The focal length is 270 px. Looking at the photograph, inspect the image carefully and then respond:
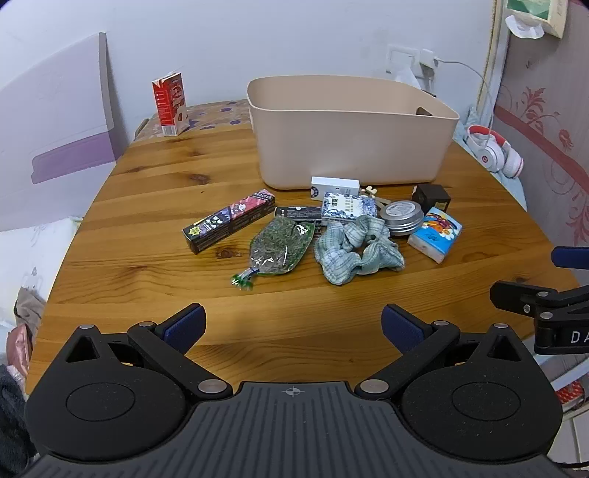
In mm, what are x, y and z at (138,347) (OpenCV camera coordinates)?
(-52, 35, 76)

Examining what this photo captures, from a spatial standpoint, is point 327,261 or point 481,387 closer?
point 481,387

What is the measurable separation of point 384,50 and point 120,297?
2.717ft

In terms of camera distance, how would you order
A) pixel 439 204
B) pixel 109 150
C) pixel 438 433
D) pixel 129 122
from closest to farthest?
pixel 438 433
pixel 439 204
pixel 109 150
pixel 129 122

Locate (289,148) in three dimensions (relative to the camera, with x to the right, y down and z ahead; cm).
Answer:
(-0.6, -10.6, 30.3)

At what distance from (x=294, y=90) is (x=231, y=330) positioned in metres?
0.40

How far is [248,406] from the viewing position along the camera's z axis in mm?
54

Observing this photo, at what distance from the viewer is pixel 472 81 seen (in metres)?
0.67

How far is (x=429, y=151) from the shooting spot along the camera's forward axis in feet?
1.07

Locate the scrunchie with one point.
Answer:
(355, 248)

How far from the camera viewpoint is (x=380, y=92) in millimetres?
440

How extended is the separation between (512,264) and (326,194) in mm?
265

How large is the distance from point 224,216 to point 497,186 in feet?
1.56

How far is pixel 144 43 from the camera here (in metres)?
0.50

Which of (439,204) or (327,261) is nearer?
(327,261)

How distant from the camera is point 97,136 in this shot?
22.42 inches

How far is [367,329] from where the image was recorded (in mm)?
225

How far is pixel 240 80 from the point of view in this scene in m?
0.64
